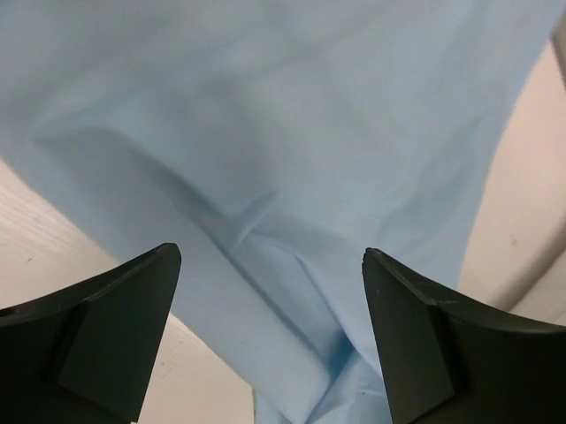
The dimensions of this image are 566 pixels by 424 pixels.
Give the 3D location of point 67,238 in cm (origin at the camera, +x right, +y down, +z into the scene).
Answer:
(-16.8, 1.8, 26.9)

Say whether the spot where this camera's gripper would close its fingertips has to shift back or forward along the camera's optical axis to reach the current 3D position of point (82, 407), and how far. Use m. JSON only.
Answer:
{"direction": "back", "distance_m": 0.068}

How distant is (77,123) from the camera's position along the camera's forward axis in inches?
9.42

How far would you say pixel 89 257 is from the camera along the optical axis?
0.914 ft

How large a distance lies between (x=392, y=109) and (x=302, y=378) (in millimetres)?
273

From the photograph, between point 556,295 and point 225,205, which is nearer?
point 225,205

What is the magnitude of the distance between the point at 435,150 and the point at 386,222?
90 mm

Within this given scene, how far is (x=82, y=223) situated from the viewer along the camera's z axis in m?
0.264

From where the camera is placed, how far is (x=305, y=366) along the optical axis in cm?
34.5

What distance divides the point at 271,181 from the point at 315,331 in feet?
0.621

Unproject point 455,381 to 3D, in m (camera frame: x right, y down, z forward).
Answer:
(0.035, 0.033, 0.069)

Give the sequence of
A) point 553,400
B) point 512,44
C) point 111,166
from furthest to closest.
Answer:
point 512,44 > point 111,166 > point 553,400

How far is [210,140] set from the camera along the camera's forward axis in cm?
27.5

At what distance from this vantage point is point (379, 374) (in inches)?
14.50

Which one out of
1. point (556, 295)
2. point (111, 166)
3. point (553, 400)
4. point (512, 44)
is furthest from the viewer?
point (556, 295)

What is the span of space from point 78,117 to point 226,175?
0.373ft

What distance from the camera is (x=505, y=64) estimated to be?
0.352m

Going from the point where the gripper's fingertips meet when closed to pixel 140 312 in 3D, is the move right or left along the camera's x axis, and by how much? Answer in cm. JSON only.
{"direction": "left", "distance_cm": 4.0}

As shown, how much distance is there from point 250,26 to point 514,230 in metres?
0.420

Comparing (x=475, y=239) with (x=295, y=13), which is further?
(x=475, y=239)

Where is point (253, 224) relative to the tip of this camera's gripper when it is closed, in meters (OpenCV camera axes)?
(-0.021, -0.008, 0.167)

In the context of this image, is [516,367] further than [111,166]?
No

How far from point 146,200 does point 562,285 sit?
602 mm

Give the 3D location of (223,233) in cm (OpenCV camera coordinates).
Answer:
(-5.3, 1.6, 30.9)

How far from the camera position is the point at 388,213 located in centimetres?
36.7

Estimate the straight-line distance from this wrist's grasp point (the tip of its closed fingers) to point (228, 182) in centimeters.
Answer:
15.5

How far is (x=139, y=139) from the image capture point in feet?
0.841
